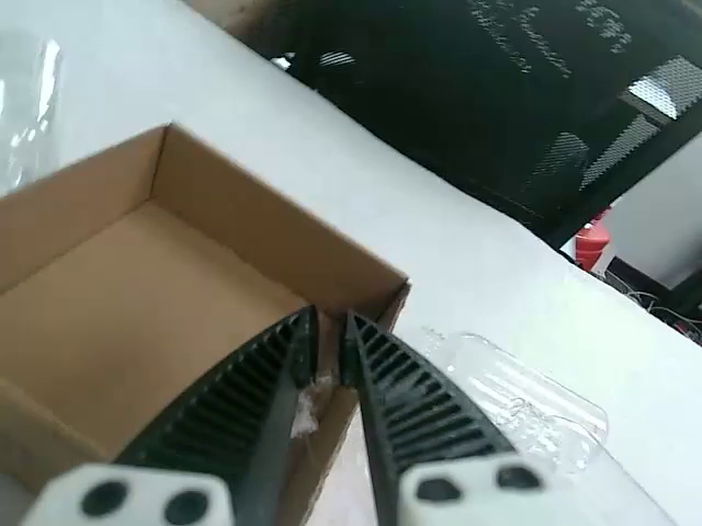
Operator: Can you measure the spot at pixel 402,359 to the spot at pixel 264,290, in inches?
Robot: 7.3
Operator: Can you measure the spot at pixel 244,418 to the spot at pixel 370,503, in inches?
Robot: 6.6
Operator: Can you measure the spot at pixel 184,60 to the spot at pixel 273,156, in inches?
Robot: 4.5
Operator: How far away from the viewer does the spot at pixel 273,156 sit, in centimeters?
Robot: 37.8
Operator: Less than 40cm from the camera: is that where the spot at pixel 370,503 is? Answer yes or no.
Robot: Yes
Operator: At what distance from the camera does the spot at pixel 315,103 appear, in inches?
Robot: 18.3
